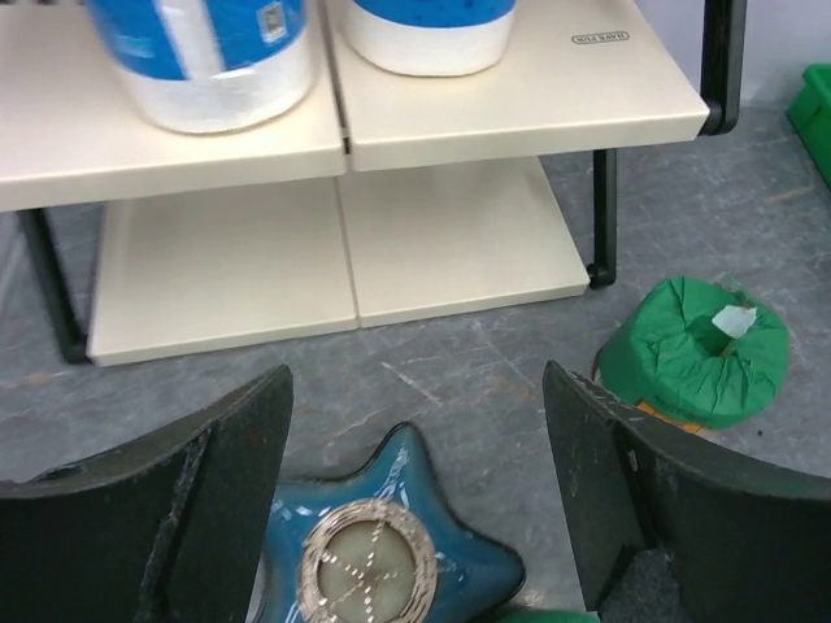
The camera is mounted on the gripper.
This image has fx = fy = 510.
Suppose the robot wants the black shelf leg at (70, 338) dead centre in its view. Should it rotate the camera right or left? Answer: Left.
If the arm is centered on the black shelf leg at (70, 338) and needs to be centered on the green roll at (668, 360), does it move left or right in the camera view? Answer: Right.
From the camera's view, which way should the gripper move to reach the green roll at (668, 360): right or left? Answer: Right.
